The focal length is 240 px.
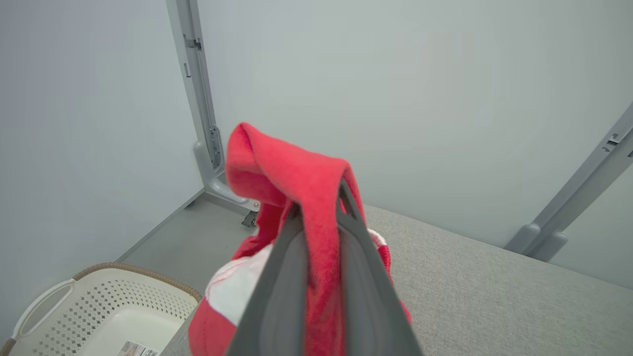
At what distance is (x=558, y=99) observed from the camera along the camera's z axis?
43.6 cm

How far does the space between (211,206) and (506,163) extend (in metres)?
0.854

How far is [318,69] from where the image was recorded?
58.7 centimetres

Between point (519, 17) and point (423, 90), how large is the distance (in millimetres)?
195

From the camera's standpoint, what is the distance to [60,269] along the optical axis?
45.1 cm

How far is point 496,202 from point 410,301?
47.1 centimetres

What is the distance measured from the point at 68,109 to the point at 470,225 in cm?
92.6

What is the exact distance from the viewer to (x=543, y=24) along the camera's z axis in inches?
15.33

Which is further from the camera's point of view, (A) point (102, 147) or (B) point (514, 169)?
(B) point (514, 169)

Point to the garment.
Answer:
(276, 167)

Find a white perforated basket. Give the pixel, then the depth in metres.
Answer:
(133,269), 0.484 metres

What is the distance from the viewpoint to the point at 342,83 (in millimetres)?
581

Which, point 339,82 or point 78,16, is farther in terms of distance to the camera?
point 339,82

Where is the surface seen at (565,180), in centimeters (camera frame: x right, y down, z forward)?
(53.9, 2.1, 50.3)

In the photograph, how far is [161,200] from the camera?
0.654m

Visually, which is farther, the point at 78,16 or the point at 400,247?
the point at 78,16

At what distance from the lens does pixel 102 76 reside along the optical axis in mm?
436

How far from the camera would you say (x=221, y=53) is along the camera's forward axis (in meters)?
0.667

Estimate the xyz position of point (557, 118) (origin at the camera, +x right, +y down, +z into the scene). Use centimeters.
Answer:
(46.9, -10.1, 45.2)
